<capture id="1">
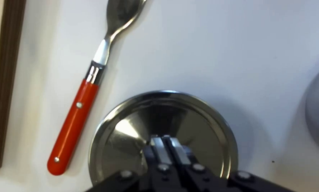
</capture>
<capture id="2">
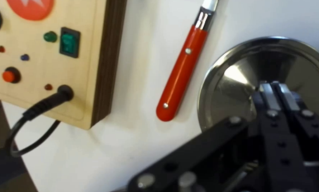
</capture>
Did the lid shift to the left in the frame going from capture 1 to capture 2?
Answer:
no
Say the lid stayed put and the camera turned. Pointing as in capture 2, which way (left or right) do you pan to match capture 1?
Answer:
right
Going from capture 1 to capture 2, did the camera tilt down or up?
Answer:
down
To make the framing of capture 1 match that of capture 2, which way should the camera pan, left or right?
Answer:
left
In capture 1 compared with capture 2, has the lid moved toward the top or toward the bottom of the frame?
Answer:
toward the bottom
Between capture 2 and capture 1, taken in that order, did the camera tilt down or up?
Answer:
up
